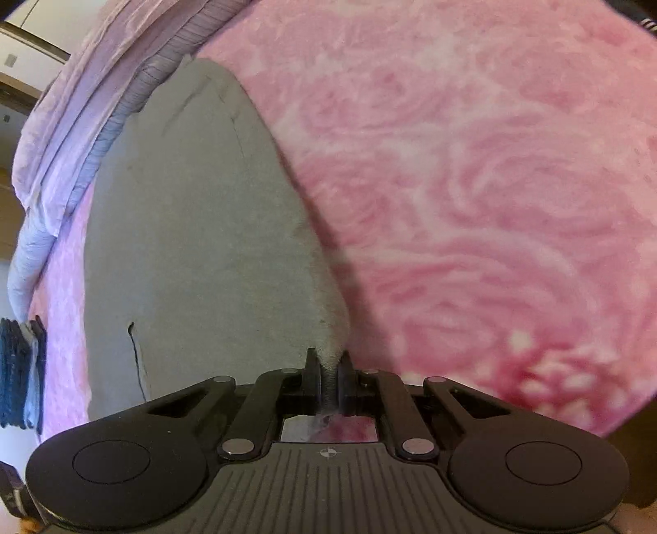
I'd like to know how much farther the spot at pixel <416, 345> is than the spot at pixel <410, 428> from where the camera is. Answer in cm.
9 cm.

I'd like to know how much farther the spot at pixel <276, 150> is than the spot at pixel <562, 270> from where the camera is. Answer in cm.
12 cm.

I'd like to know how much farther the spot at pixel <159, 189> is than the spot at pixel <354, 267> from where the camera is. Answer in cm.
14 cm.

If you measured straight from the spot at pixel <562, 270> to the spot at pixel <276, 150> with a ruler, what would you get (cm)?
23 cm.

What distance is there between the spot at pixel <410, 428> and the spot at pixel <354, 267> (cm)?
13 cm.

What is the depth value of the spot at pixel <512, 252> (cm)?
14 cm.

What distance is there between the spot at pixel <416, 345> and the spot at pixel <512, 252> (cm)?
7 cm.

